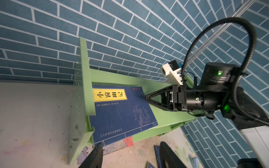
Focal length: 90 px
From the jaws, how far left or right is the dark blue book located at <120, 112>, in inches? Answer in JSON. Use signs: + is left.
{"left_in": 0.9}

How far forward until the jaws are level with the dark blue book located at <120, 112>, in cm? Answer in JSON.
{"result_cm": 12.6}

